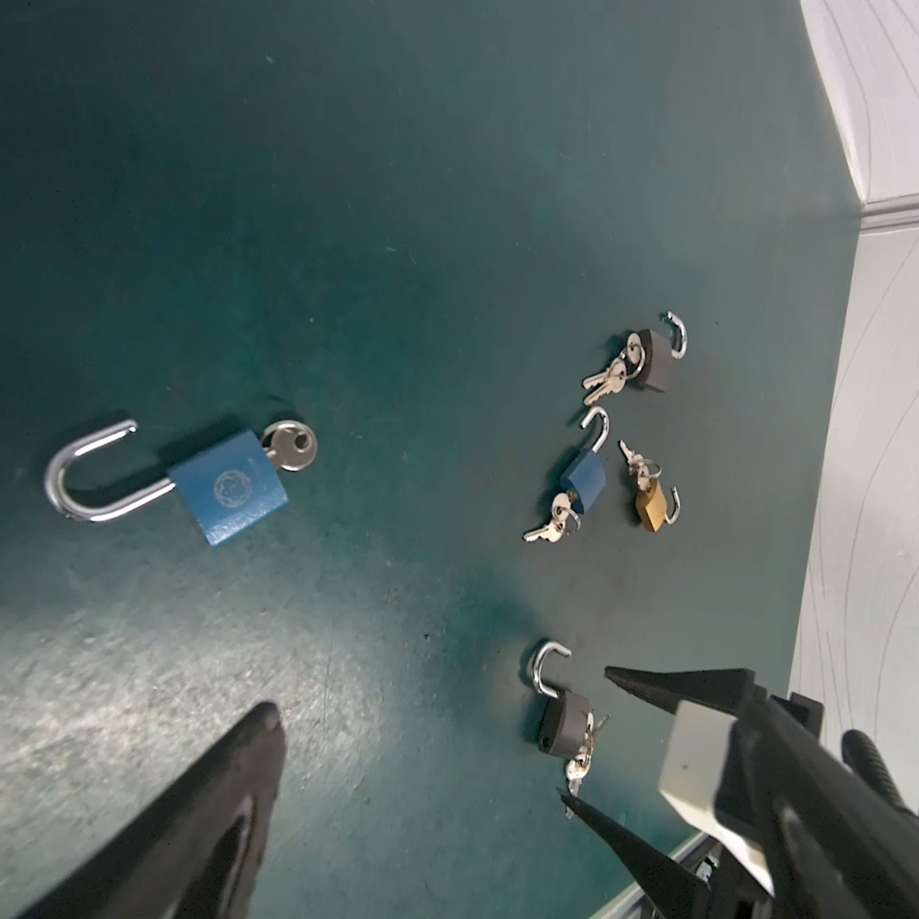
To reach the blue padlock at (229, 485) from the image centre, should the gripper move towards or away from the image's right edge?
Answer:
away from
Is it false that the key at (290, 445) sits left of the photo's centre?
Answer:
no
